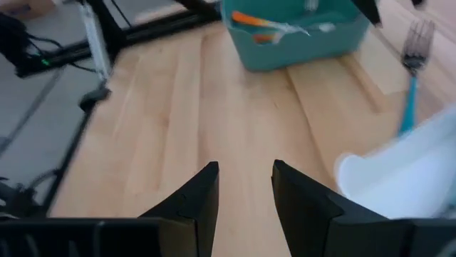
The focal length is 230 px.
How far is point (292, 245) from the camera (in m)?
0.083
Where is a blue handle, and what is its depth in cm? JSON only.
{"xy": [407, 124], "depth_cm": 23.7}
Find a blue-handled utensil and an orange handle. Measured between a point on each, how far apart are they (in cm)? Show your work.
Blue-handled utensil: pixel (418, 41), depth ≈ 31.0 cm
Orange handle: pixel (241, 18), depth ≈ 38.0 cm
Offset in the image plane ≈ 24.5 cm
Depth offset = 38.0 - 31.0 = 7.0 cm
Distance = √(offset in the image plane² + depth offset²) = √(24.5² + 7.0²) = 25.5 cm
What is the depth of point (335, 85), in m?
0.299
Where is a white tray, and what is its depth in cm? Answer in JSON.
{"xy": [396, 180], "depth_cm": 20.3}
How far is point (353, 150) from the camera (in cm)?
23.6
